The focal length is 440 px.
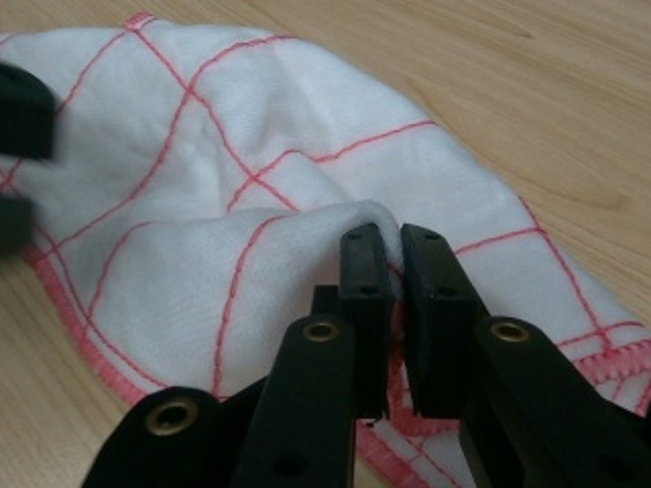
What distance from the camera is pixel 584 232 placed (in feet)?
0.47

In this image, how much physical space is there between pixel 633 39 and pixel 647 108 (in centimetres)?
4.3

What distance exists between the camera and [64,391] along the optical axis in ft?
0.46

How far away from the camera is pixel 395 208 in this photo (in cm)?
13.6

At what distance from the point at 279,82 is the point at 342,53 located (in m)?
0.07

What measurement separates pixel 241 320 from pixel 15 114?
0.07 meters

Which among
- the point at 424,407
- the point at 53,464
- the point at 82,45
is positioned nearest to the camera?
the point at 424,407

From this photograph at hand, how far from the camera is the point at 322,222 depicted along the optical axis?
107mm

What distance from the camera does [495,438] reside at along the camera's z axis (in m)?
0.07

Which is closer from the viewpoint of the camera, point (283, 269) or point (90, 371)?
point (283, 269)

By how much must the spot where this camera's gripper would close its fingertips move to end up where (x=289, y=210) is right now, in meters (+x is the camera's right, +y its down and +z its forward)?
(-0.024, -0.018, 0.014)

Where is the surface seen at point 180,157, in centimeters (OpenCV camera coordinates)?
(-5.3, -3.2, 16.4)

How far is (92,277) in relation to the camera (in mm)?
147

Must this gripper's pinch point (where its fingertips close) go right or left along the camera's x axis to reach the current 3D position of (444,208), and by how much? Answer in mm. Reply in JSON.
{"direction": "right", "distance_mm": 22}

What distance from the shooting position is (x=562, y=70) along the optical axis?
0.600 ft

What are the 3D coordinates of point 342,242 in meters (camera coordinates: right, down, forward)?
(0.004, 0.000, 0.096)

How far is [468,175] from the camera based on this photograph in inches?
5.16

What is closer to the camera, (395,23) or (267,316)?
(267,316)

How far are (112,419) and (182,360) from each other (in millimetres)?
40

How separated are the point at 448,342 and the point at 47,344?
13.5 cm

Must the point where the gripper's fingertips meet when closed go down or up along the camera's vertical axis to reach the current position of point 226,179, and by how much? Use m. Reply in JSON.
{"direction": "up", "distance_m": 0.029}

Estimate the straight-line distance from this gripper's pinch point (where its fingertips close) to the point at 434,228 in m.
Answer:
0.03

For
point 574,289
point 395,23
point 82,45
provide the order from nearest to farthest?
point 574,289, point 82,45, point 395,23

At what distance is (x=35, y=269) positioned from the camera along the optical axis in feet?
0.53

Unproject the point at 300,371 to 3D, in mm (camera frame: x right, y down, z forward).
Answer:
(-3, 18, 62)

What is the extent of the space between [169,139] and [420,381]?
0.13 m

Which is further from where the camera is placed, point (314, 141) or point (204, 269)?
point (314, 141)
